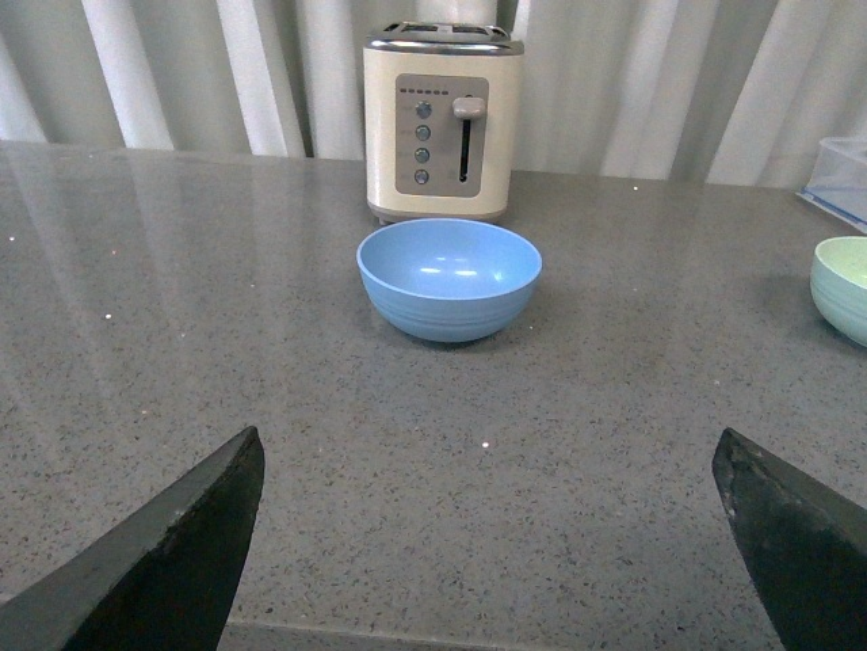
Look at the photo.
Query: Looking at this frame, how far are the fingertips from the green bowl near (843,288)?
(A) 0.684m
(B) 0.411m
(C) 1.140m
(D) 1.898m
Result: B
Query: How far forward must the end effector still travel before its fingertips draw level with the blue bowl near (450,280)?
(A) 0.344m
(B) 0.158m
Result: A
